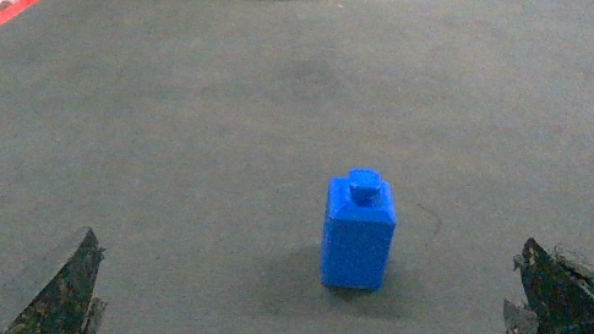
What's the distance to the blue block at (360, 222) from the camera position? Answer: The depth is 13.1in.
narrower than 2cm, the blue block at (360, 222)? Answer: no
